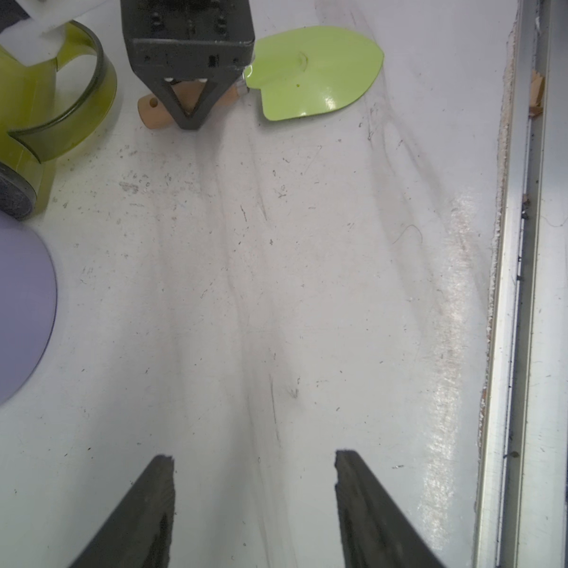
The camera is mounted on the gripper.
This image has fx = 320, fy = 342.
Judging by the camera image, is 'the gripper is not to the right of the bright green blade' true or false?
true

Suppose someone nudged the bright green blade closer to the gripper. In the camera's view, would it shift right or left?
left

